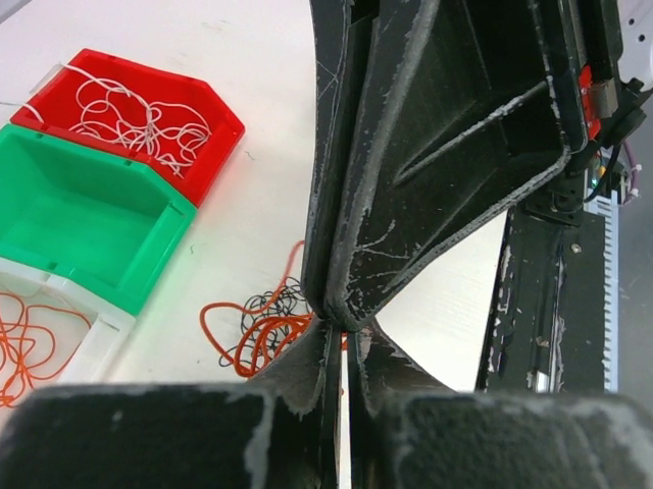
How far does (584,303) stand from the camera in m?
0.452

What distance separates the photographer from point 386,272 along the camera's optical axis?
10.7 centimetres

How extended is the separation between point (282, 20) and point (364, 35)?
620mm

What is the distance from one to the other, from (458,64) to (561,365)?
39.8 cm

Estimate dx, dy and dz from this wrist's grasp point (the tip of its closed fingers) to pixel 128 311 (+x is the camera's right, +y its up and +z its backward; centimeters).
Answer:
(-17.5, -3.8, -23.4)

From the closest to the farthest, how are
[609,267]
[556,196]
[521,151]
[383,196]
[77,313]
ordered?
[383,196] → [521,151] → [77,313] → [609,267] → [556,196]

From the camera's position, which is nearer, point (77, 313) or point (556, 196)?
point (77, 313)

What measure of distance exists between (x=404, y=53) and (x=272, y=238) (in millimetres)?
381

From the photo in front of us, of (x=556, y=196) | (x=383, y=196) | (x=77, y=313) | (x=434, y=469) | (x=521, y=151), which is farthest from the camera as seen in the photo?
(x=556, y=196)

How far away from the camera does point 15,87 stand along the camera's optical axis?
0.552 metres

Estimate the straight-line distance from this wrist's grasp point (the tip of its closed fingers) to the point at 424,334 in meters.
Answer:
0.299

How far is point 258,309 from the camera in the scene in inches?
16.89

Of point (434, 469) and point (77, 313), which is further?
point (77, 313)

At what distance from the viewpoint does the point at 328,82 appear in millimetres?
117

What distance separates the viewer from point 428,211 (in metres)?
0.113

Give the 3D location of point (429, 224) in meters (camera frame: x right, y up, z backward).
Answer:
(0.027, 0.005, -0.114)

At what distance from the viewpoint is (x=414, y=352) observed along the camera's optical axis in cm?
41.7

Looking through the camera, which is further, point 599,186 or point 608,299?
point 599,186

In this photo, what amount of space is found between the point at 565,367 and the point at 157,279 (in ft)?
1.303

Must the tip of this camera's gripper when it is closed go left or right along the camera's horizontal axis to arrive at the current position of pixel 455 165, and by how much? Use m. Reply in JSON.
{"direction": "right", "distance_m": 0.028}

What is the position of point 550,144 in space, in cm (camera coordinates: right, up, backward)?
(6.3, 2.8, -12.1)

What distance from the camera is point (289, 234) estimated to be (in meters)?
0.473

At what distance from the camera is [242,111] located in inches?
21.97

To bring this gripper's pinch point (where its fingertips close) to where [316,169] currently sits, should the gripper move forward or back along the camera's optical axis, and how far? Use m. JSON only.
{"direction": "back", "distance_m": 0.035}

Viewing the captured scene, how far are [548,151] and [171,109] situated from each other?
1.512 ft

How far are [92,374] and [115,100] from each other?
0.295 meters

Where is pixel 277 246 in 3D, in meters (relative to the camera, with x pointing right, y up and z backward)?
(-0.051, -0.002, -0.464)
